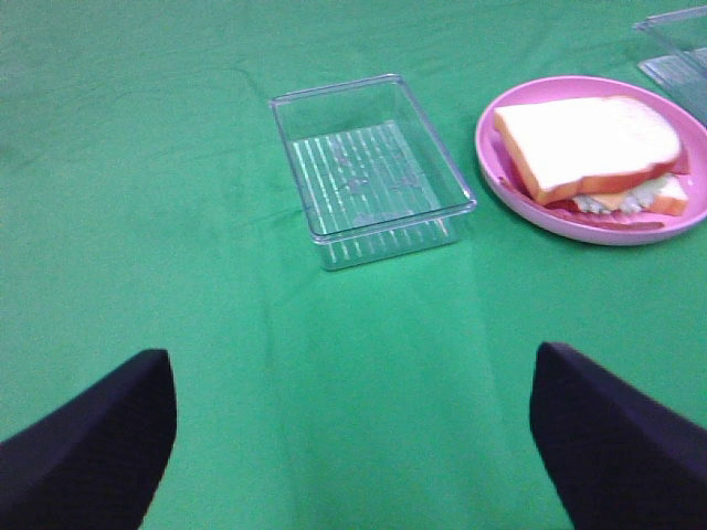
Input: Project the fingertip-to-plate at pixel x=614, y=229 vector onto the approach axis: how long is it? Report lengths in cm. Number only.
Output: 30.2
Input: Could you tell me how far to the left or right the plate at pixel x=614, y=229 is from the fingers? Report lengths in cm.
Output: right: 21.1
